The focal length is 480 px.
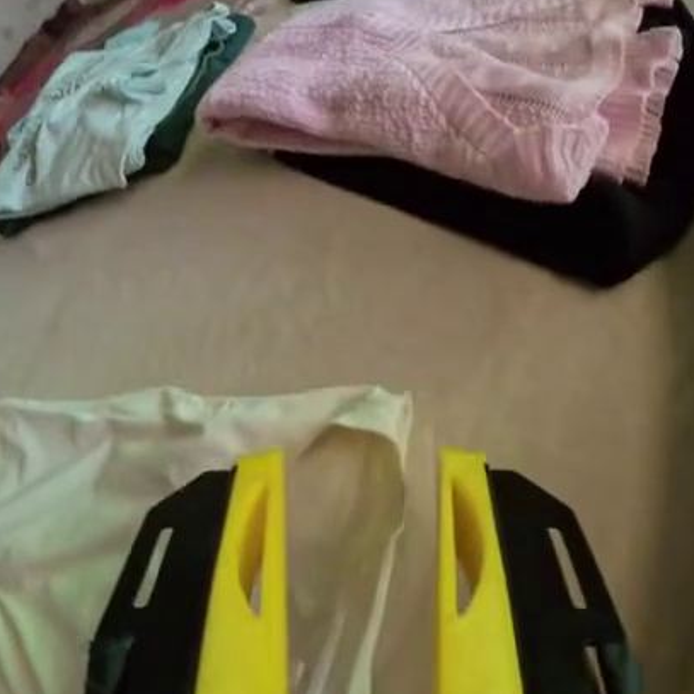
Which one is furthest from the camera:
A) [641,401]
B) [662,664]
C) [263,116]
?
[263,116]

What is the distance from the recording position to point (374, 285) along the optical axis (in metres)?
0.274

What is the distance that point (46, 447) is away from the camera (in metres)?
0.320

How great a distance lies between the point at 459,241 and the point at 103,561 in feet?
0.933

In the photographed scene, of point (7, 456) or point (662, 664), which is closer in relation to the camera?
point (662, 664)

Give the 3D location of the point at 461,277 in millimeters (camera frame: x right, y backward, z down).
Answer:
(61, -257, -39)

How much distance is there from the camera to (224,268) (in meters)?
0.333

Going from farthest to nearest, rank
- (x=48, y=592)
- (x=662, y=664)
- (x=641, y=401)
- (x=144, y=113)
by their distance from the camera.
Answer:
(x=144, y=113) > (x=48, y=592) > (x=641, y=401) > (x=662, y=664)

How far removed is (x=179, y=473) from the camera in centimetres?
25.9

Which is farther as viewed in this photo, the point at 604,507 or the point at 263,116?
the point at 263,116

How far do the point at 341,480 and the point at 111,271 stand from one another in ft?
0.980

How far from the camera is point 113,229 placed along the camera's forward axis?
432mm

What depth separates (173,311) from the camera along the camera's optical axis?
33.2 centimetres

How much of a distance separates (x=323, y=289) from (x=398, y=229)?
0.059 meters

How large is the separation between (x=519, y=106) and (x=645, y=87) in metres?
0.079

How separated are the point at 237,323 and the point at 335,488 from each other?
0.432 ft

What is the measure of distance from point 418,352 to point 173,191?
11.85 inches

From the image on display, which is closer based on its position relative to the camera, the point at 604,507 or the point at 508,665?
the point at 508,665

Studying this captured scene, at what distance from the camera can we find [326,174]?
0.338 metres

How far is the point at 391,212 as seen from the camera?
302 mm

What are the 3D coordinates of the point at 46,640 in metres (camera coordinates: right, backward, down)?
(-0.201, -0.235, 0.179)

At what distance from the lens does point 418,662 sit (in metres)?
0.167

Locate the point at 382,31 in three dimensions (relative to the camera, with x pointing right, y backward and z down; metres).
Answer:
(0.024, -0.315, -0.230)
